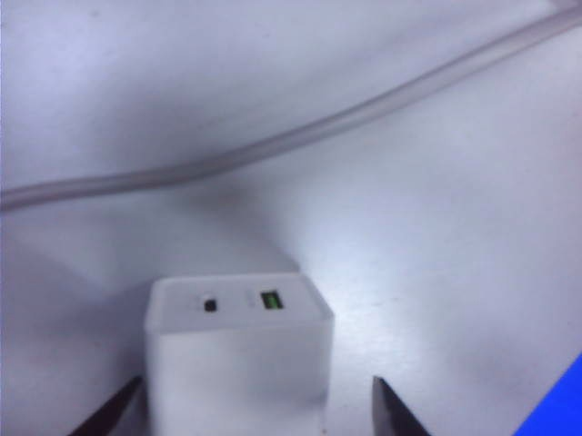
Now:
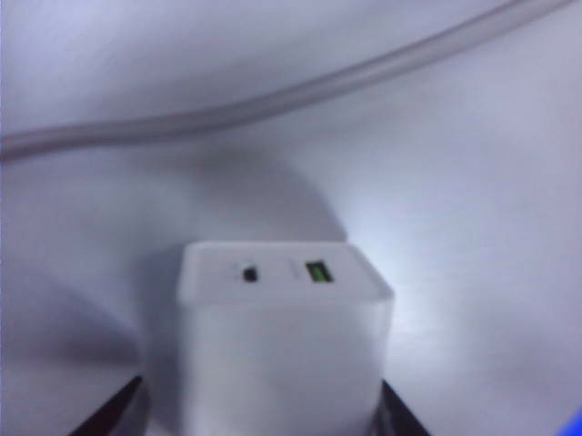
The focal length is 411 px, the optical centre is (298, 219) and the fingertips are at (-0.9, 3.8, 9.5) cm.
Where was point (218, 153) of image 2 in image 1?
[190, 199]
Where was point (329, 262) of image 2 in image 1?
[282, 291]
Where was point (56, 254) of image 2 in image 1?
[44, 292]
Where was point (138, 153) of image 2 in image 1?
[120, 201]
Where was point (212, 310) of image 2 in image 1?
[175, 338]
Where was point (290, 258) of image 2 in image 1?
[247, 289]
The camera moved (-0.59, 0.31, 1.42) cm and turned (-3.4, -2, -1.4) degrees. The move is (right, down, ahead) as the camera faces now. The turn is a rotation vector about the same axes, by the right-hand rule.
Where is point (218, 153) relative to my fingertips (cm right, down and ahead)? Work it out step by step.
Same point in image 1: (190, 199)
Lens distortion: small
With the camera's turn undone = (190, 199) rotated by (3.4, 2, 1.4) degrees = (206, 172)
Shift in y = 172 - 153 = 19 px
Pixels from centre = 172 - 219 = -47 px
Depth = (focal length * move down - pixels from centre * move ahead) / shift = (411 * 0.31 - (-47) * 1.42) / 19 = (127.41 - (-66.74)) / 19 = 194.15 / 19 = 10.2 cm
Right of the camera = (x - centre x) * depth / focal length = (218 - 298) * 10.2 / 411 = -2.0 cm
Down from the camera = (y - centre y) * depth / focal length = (153 - 219) * 10.2 / 411 = -1.6 cm
From the fingertips = (right, down, depth) - fingertips = (-2.0, -1.6, 10.2) - (-0.9, 3.8, 9.5) = (-1.1, -5.4, 0.7) cm
Is that point where the fingertips would close? no
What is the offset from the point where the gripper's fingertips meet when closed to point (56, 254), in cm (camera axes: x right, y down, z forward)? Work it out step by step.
Same point in image 1: (44, 292)
Lens distortion: small
With the camera's turn undone = (44, 292) rotated by (3.4, 2, 1.4) degrees = (64, 260)
Shift in x = 64 - 56 = 8 px, too small to triangulate
Depth ~ 10.0 cm
Right of the camera = (x - centre x) * depth / focal length = (56 - 298) * 10.0 / 411 = -5.9 cm
Down from the camera = (y - centre y) * depth / focal length = (254 - 219) * 10.0 / 411 = 0.9 cm
From the fingertips = (right, down, depth) - fingertips = (-5.9, 0.9, 10.0) - (-0.9, 3.8, 9.5) = (-5.0, -2.9, 0.5) cm
Is that point where the fingertips would close? no
